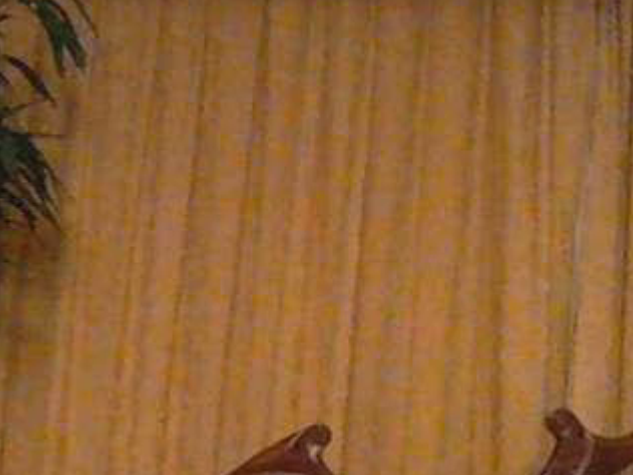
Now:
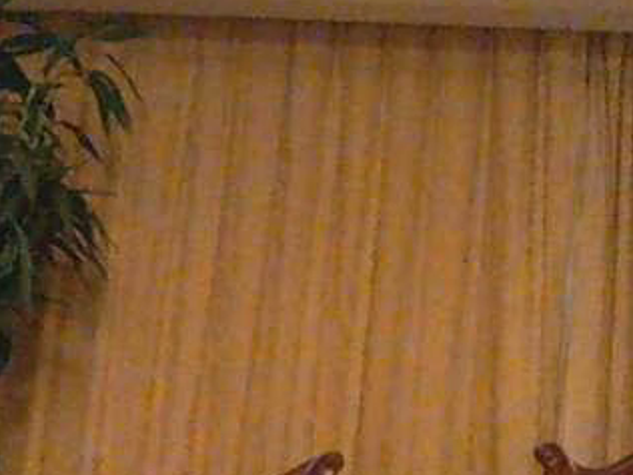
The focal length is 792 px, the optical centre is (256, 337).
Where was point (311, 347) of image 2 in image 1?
[294, 310]
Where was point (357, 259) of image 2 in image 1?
[344, 211]
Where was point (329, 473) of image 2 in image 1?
[315, 449]
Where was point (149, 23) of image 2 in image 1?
out of view
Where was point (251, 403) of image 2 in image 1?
[229, 373]
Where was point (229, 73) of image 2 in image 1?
[199, 6]
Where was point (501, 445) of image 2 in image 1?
[505, 414]
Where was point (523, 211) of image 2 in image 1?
[527, 154]
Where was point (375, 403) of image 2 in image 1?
[366, 370]
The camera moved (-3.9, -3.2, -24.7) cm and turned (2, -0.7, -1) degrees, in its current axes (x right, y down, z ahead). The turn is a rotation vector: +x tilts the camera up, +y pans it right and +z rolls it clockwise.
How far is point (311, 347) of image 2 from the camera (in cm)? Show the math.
Match in image 1: (294, 310)
Lens distortion: small
Without the rotation = (294, 310) rotated by (-2, 0.7, 1) degrees = (304, 338)
Parallax in y = 338 - 347 = -9 px, too small to triangulate
Depth: about 261.5 cm
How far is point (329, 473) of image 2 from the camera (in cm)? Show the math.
Match in image 1: (315, 449)
Lens distortion: small
Without the rotation = (315, 449) rotated by (-2, 0.7, 1) degrees = (323, 479)
Parallax in x = 323 - 329 = -6 px, too small to triangulate
Depth: about 207.0 cm
